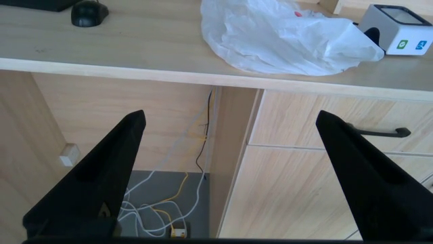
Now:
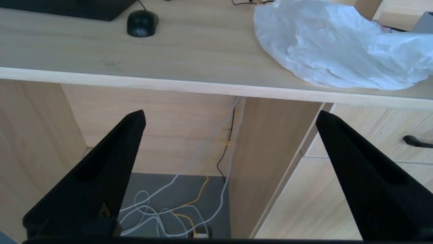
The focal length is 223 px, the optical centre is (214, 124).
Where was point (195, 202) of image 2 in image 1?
[174, 198]
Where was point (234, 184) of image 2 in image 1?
[212, 179]
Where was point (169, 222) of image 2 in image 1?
[148, 217]
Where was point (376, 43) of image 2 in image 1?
[285, 27]
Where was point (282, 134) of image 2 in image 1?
[236, 125]
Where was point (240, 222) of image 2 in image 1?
[214, 217]
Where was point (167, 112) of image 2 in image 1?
[142, 108]
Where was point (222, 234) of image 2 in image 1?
[200, 229]
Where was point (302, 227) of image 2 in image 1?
[265, 220]
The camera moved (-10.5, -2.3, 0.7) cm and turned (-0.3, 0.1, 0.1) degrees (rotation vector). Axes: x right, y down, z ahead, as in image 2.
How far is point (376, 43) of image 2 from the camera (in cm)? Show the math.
In image 1: (285, 27)
Lens distortion: small
Without the rotation = (285, 27) rotated by (0.3, -0.1, -0.1) degrees = (285, 26)
Parallax in x = 285 − 376 = -91 px
Pixels from centre = 285 − 214 = 71 px
Depth = (focal length × move right − pixels from centre × move ahead) / parallax = (223 × (-10.5) − 71 × 0.7) / (-91) = (-2341.5 − 49.7) / (-91) = -2391.2 / (-91) = 26.3 cm
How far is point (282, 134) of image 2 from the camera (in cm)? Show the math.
In image 1: (236, 125)
Lens distortion: small
Without the rotation = (236, 125) rotated by (0.3, -0.1, -0.1) degrees = (236, 124)
Parallax in x = 236 − 282 = -46 px
Pixels from centre = 236 − 214 = 22 px
Depth = (focal length × move right − pixels from centre × move ahead) / parallax = (223 × (-10.5) − 22 × 0.7) / (-46) = (-2341.5 − 15.4) / (-46) = -2356.9 / (-46) = 51.2 cm
